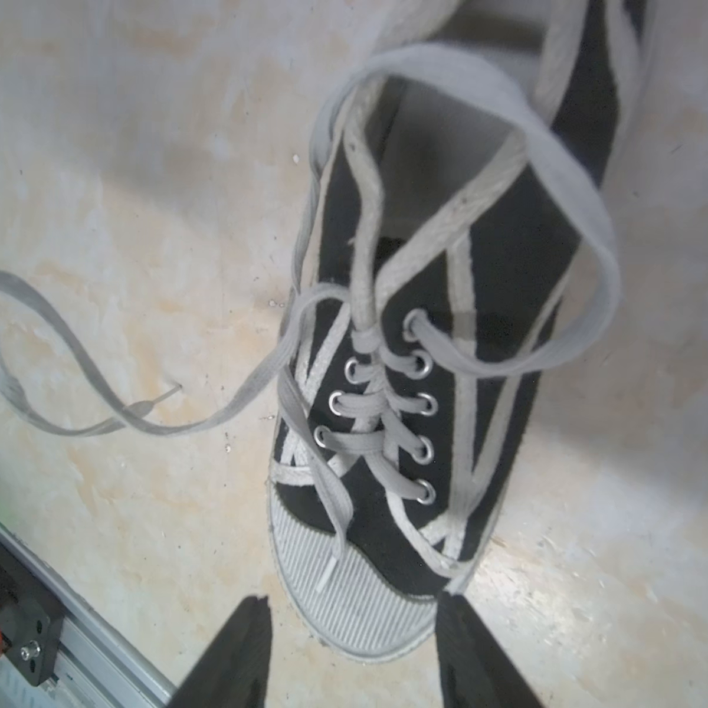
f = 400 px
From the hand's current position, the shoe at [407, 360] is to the right.
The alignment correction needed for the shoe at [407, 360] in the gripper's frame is 0.01 m to the right and 0.04 m up.
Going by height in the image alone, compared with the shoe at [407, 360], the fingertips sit lower.
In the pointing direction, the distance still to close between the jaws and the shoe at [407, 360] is 0.04 m.
